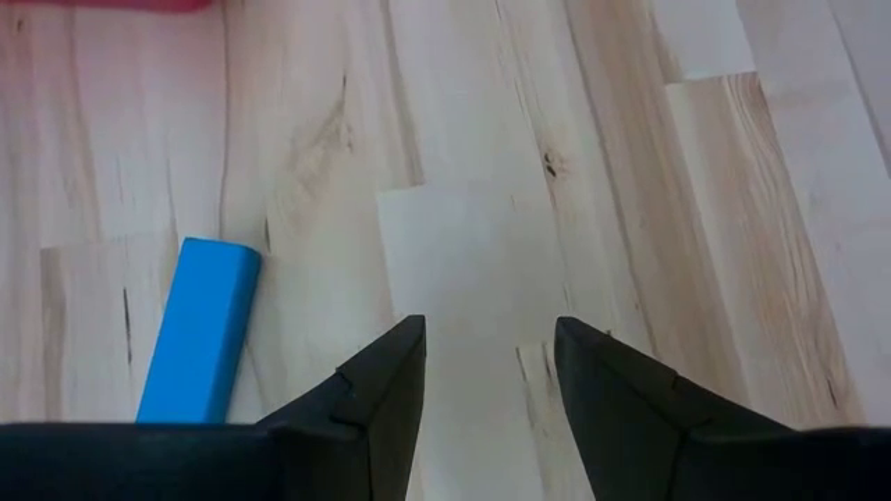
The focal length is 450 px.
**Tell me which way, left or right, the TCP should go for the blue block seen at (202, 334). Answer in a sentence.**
For alignment with the blue block seen at (202, 334), the direction of travel is left.

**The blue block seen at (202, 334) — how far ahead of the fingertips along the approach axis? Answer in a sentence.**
Along the tool axis, the blue block seen at (202, 334) sits beyond the tool tip by 41 mm.

